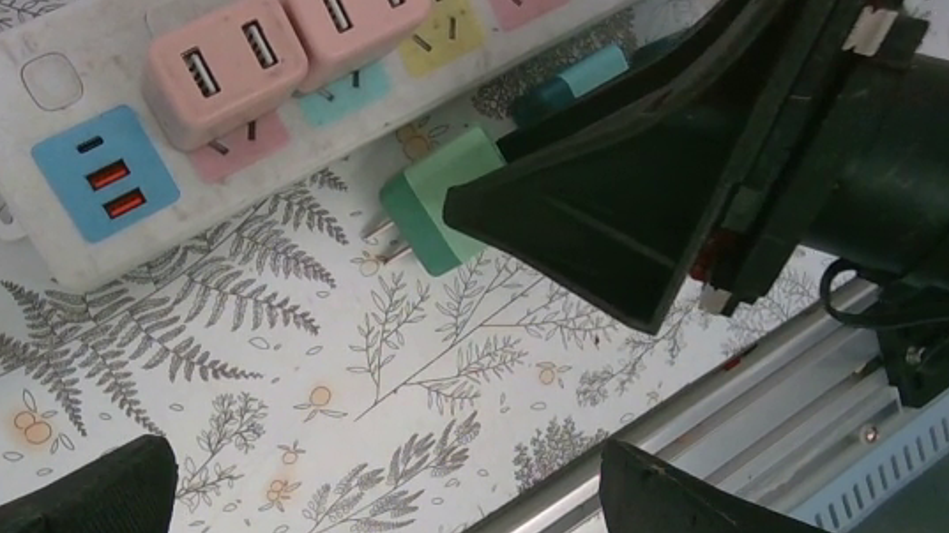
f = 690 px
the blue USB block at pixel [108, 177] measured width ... 3 cm
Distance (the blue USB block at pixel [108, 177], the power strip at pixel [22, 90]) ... 3 cm
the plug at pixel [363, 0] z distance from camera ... 19 cm
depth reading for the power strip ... 21 cm
